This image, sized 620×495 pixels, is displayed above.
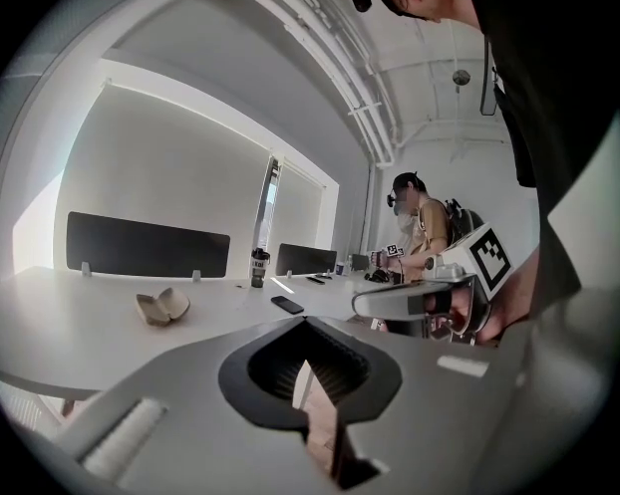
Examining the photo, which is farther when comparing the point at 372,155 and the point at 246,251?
the point at 372,155

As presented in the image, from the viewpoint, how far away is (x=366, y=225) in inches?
107.86

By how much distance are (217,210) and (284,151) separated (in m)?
0.773

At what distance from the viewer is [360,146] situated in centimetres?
240.0

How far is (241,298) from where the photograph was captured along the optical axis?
0.609 m

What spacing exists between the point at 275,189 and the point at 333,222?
808 mm

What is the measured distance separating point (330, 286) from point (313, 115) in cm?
176.2

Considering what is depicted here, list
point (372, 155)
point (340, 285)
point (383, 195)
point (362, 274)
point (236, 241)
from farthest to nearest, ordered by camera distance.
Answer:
point (383, 195), point (372, 155), point (362, 274), point (340, 285), point (236, 241)

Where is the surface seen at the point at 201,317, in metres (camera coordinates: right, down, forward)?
(-0.341, 0.223, 0.390)

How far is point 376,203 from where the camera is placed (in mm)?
3011

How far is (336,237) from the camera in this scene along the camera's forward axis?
188.5cm

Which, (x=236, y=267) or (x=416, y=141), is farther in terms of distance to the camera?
(x=416, y=141)

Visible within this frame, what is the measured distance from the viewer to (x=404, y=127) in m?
2.558

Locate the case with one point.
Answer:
[161, 307]

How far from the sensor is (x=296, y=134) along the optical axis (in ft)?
3.861

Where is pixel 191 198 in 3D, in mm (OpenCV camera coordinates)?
(-710, -294, 741)

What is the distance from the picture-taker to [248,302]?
58.8 cm

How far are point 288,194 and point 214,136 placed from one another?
808 mm
